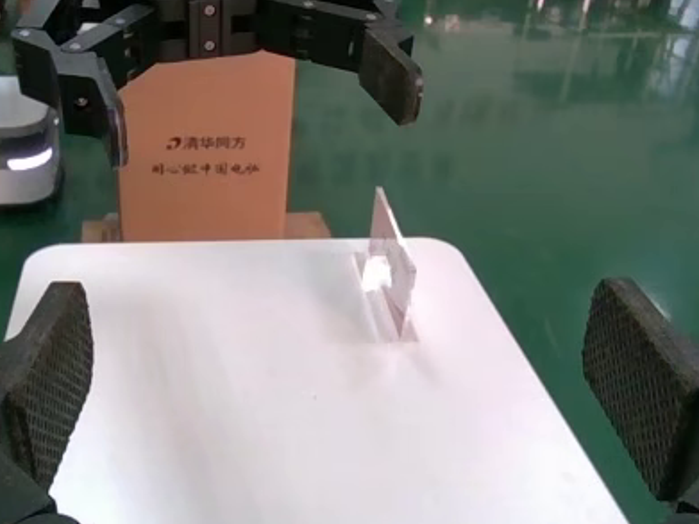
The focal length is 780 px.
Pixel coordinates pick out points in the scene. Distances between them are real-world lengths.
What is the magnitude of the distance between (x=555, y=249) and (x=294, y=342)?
79.12 inches

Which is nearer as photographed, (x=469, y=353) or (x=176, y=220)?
(x=469, y=353)

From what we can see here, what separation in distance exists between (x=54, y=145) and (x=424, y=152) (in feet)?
5.02

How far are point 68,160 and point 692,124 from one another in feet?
9.00

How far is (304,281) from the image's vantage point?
39.22 inches

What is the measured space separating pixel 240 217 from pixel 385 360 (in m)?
1.04

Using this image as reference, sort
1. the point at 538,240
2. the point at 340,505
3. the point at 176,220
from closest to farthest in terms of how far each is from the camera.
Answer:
the point at 340,505 < the point at 176,220 < the point at 538,240

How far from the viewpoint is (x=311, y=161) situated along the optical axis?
325.0 centimetres

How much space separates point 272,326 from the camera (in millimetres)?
919

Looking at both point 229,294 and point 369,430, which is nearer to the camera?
point 369,430

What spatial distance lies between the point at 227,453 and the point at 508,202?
239.4 centimetres

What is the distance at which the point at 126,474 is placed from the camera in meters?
0.72

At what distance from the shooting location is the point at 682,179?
321.0cm

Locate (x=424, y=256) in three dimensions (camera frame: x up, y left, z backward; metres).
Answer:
(0.007, -0.098, -1.050)

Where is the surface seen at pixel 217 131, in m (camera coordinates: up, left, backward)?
(0.288, 0.295, -1.712)

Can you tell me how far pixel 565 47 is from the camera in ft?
14.81

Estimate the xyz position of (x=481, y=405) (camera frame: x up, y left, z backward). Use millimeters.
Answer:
(-148, -135, -819)

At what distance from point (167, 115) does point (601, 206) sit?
6.210 feet

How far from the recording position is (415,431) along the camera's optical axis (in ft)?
2.57

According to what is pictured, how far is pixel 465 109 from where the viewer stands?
3734 millimetres

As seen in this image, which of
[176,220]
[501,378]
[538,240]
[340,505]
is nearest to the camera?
[340,505]

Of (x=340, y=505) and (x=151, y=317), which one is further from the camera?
(x=151, y=317)

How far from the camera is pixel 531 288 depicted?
2536mm
